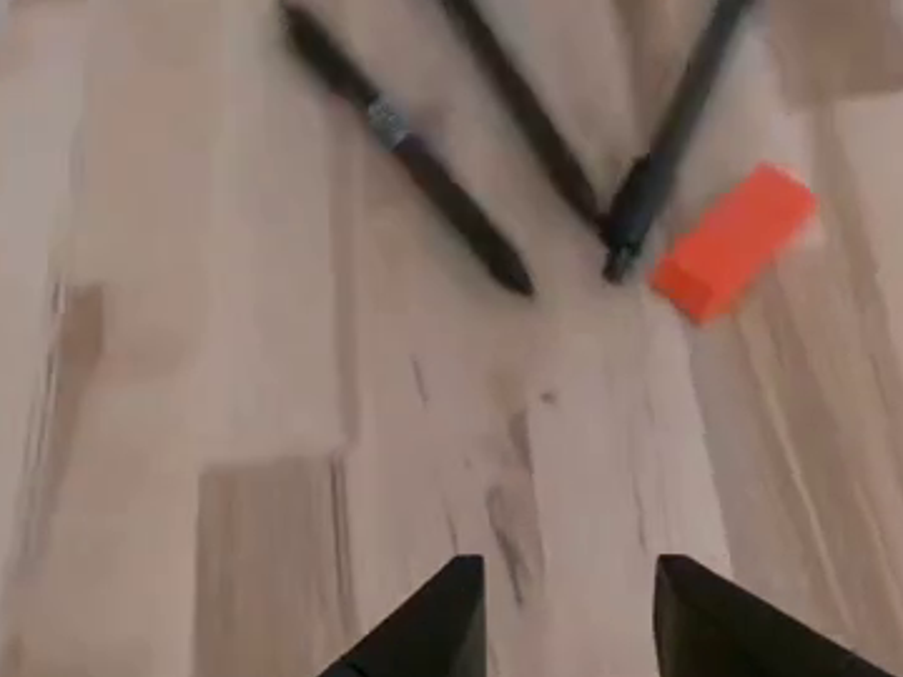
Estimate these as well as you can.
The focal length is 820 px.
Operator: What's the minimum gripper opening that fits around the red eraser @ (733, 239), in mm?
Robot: 22 mm.
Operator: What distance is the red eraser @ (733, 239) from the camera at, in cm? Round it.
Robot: 22 cm.
